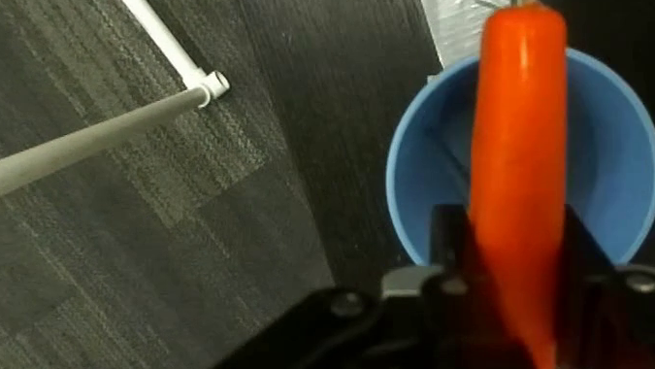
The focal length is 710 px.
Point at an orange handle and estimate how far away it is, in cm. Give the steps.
Location: (520, 121)
Edges: (471, 187), (565, 191)
Size in the image = √((565 − 471)² + (191 − 187)²) = 94 px
Real size ≈ 2.1 cm
Distance from the camera = focal length × real size / size in the image = 710 × 2.1 / 94 = 15.9 cm
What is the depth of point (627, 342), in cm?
11.7
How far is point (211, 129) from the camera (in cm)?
134.2
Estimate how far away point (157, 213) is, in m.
1.402
